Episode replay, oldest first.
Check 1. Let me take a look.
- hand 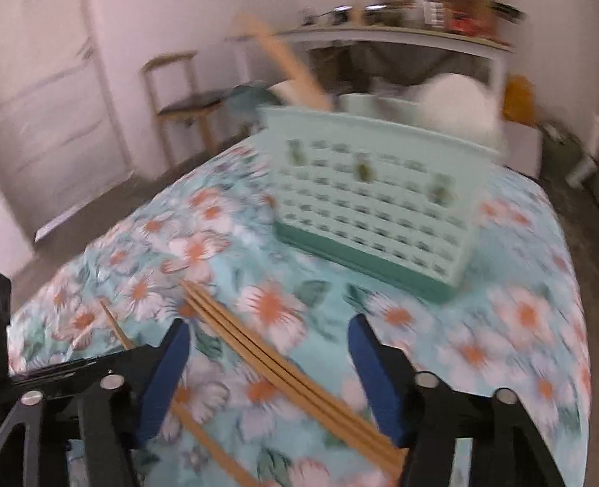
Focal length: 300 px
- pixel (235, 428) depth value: 161mm
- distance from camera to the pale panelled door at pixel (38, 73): 936mm
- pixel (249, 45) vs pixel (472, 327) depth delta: 937mm
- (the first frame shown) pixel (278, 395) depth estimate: 181mm
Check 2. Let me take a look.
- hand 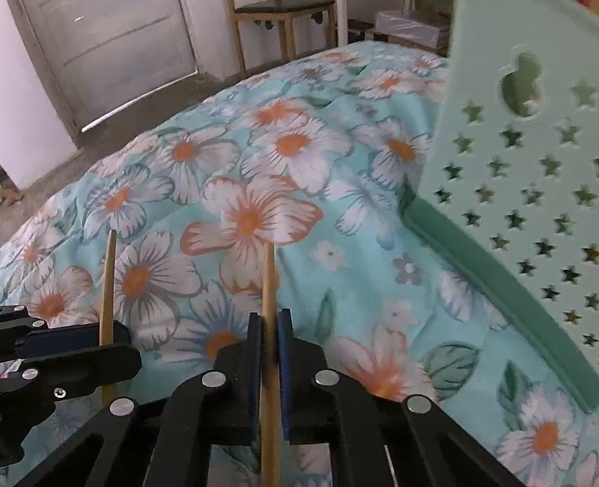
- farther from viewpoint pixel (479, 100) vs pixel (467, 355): Pixel (467, 355)
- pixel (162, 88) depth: 1439mm
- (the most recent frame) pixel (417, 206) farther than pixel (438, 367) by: 42mm
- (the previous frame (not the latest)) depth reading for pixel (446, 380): 177mm
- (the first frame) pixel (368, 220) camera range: 239mm
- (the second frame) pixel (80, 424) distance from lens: 94mm
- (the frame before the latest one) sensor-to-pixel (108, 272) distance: 273mm
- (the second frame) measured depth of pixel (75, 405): 99mm
